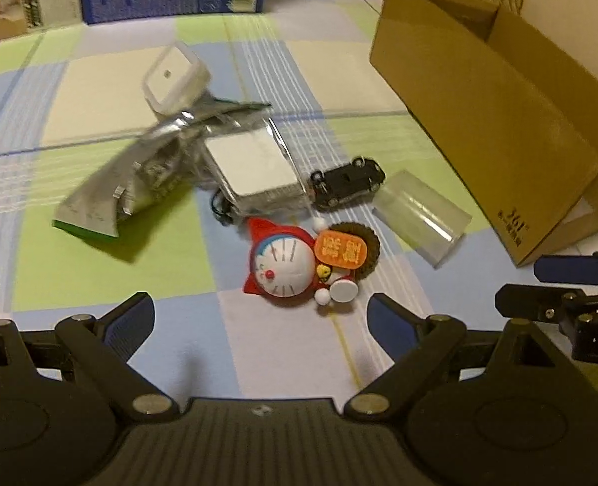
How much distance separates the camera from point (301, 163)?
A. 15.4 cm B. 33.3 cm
B

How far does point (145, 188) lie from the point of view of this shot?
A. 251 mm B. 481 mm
A

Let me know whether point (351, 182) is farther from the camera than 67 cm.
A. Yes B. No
B

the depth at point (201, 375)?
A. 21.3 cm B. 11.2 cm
A

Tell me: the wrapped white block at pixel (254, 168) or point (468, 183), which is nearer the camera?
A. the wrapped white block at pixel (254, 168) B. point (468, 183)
A

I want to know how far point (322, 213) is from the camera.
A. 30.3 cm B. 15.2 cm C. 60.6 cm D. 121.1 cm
A

